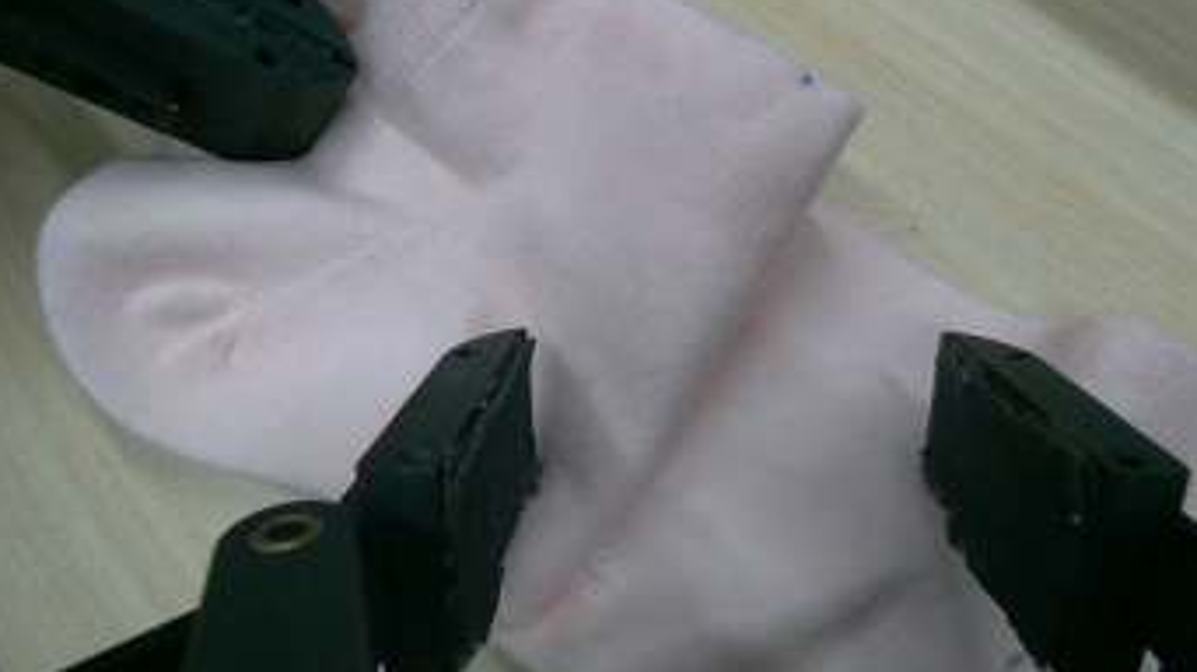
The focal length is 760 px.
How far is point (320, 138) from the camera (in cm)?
11.2
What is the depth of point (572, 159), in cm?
10.6
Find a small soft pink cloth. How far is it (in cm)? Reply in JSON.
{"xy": [561, 173], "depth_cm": 10.6}
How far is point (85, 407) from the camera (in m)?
0.117
